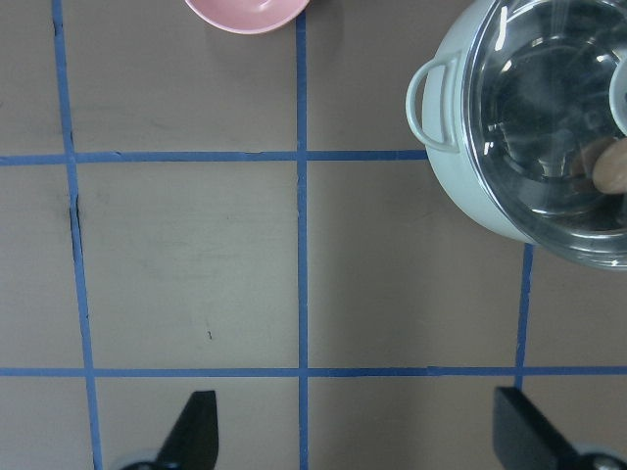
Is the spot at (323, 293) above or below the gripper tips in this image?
above

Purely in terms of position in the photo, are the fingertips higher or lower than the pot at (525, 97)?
lower

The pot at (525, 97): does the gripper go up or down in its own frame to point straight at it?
up

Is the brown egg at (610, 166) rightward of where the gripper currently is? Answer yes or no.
yes

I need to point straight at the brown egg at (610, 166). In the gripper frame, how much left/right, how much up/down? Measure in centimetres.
right by 25 cm, up by 9 cm

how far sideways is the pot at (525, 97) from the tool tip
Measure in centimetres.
right by 18 cm

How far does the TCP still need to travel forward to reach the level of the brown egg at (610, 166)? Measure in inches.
roughly 10 in

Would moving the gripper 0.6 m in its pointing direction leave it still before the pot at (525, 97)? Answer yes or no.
no

